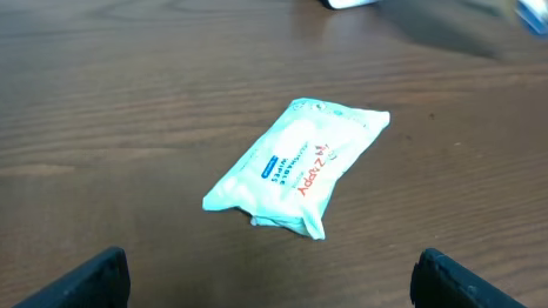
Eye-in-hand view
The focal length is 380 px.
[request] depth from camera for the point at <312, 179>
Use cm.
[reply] 24.3cm
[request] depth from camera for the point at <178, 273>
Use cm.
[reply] 22.9cm
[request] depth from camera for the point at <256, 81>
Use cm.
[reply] 36.0cm
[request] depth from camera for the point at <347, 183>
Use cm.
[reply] 27.7cm
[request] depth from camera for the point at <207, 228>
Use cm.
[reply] 25.0cm
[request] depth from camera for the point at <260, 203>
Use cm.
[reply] 24.7cm
